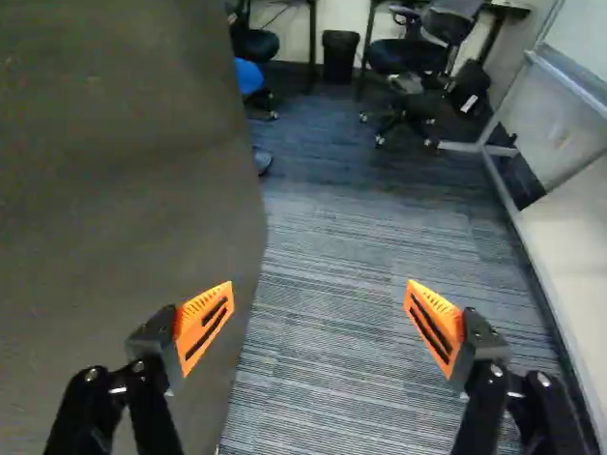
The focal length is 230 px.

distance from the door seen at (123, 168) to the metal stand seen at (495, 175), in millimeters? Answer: 1777
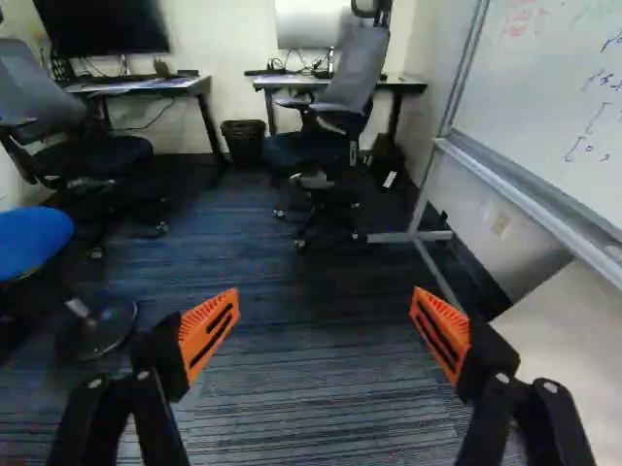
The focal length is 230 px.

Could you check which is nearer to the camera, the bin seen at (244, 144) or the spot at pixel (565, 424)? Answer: spot at pixel (565, 424)
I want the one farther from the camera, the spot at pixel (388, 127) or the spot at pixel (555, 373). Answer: spot at pixel (388, 127)
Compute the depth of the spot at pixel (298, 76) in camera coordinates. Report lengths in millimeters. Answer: 1733
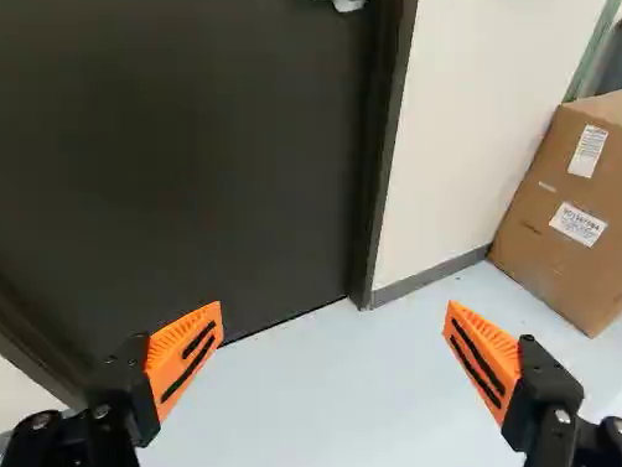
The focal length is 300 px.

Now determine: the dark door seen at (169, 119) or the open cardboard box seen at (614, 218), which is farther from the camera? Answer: open cardboard box
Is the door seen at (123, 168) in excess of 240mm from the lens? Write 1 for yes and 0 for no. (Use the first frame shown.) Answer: 1
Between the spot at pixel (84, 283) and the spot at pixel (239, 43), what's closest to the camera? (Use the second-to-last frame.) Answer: spot at pixel (84, 283)
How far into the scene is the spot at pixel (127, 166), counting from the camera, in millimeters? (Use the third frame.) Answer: 671
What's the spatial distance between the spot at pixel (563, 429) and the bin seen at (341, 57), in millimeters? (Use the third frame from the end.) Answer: 2867
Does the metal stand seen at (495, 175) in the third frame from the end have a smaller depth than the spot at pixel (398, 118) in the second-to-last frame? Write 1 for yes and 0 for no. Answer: 1
